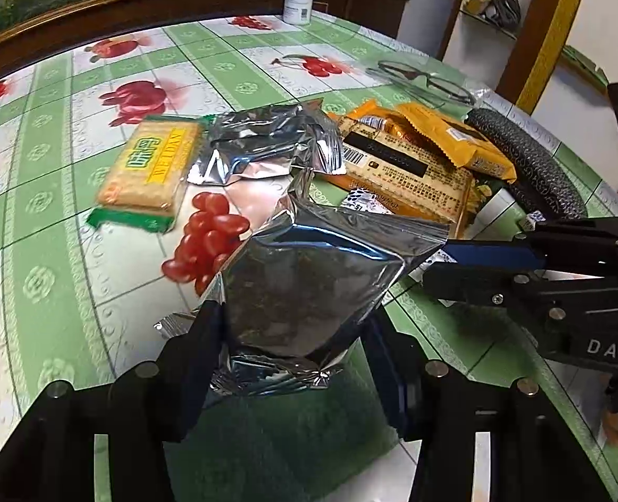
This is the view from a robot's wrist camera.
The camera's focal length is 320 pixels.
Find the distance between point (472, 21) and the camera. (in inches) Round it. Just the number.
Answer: 35
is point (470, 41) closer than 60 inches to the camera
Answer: Yes
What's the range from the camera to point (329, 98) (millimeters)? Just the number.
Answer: 283
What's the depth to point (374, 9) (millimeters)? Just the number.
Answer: 1124
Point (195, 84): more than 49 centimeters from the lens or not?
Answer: No
